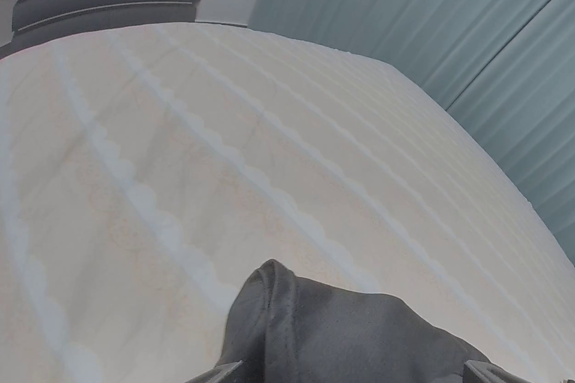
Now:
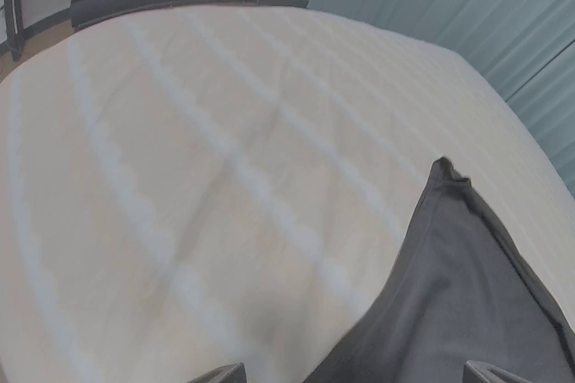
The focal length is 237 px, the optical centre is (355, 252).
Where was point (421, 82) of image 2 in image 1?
[327, 84]
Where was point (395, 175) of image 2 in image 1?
[231, 196]
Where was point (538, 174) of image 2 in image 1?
[483, 177]
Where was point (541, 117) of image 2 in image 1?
[483, 122]
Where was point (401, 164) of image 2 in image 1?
[249, 179]
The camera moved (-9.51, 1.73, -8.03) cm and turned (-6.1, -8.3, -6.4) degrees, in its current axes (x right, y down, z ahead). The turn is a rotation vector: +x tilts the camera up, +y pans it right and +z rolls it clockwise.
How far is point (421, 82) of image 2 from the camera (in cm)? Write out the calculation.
Match in image 1: (327, 84)
Lens distortion: too large to triangulate
Depth ≈ 39.3 cm
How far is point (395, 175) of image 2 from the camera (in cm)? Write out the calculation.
Match in image 1: (231, 196)
Lens distortion: too large to triangulate
Depth ≈ 22.9 cm
